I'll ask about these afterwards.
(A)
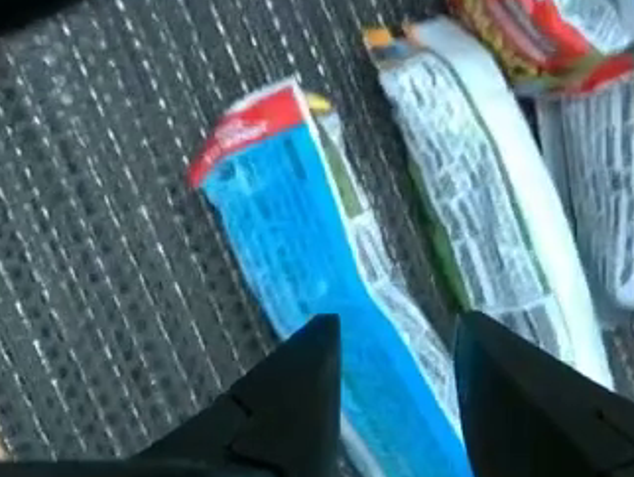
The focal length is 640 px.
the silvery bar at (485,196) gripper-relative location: Right: 2.5 cm, up: 0.8 cm, forward: 6.1 cm.
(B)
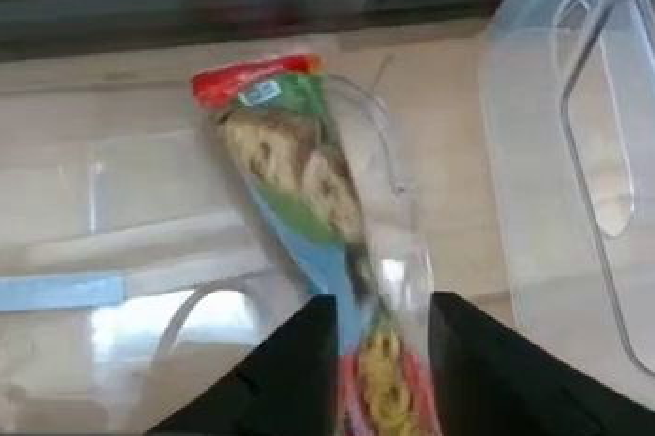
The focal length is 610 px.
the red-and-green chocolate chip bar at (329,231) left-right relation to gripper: Left.
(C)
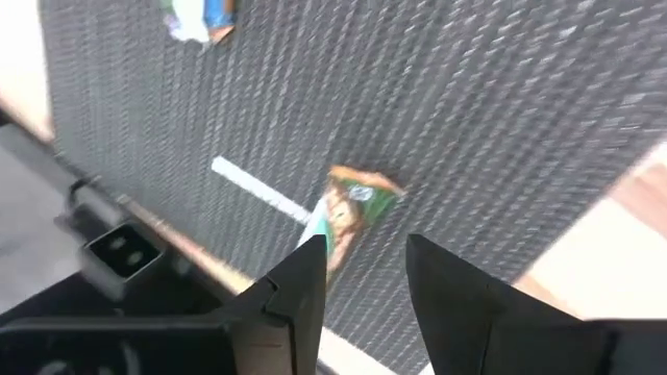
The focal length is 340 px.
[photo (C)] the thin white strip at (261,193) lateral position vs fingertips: Left: 6.1 cm.
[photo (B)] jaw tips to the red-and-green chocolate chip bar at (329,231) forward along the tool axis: 4.8 cm.
